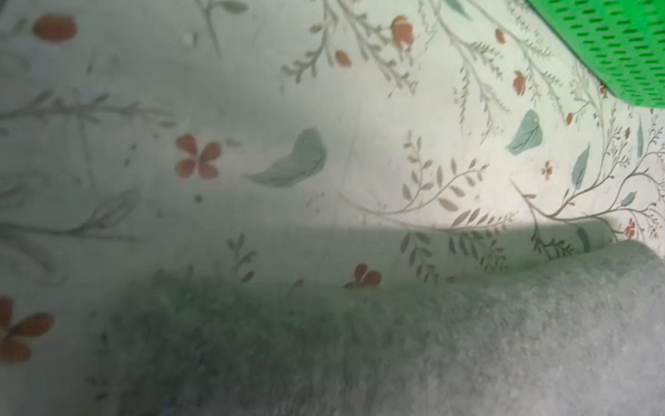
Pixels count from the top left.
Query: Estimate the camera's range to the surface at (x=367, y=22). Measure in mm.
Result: 143 mm
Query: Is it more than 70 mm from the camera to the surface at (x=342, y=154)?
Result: yep
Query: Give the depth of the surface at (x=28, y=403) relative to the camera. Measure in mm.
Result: 104 mm
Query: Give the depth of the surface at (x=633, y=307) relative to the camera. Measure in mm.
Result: 172 mm
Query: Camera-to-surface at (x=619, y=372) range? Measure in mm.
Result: 162 mm
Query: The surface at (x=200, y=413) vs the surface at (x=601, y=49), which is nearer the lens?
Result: the surface at (x=200, y=413)
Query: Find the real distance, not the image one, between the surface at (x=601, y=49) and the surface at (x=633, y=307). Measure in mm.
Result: 127 mm
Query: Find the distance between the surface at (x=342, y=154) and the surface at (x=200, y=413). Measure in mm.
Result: 83 mm
